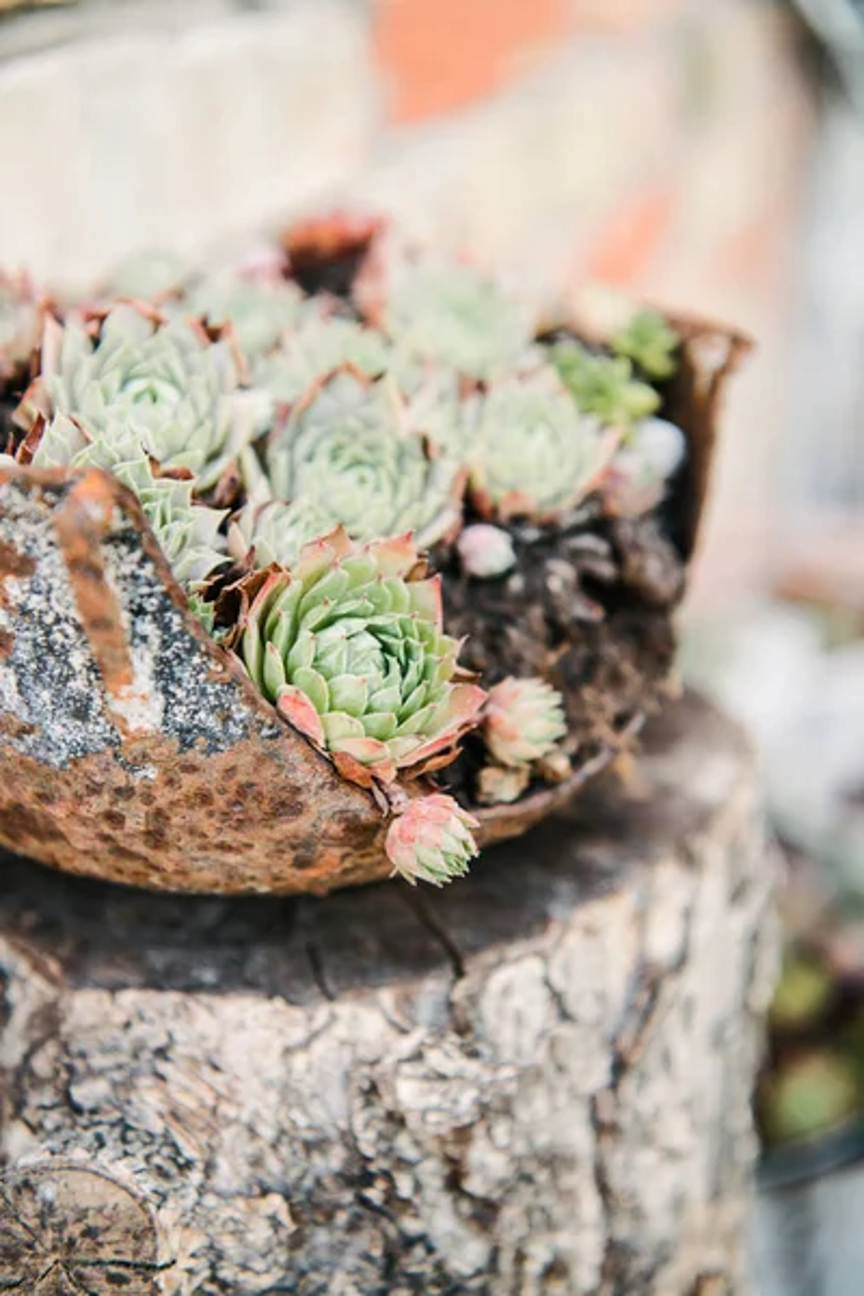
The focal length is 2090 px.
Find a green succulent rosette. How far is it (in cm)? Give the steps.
Pixel: (359, 657)
Edges: (292, 569), (439, 763)
Apparent span = √((439 − 292)² + (763 − 569)²) = 243 px
Physical span ≈ 6.0 cm
Distance = focal length × physical span / apparent span = 2090 × 6.0 / 243 = 51.6 cm
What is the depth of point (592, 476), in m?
0.601
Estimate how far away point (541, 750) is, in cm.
55.2
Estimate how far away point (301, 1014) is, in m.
0.558
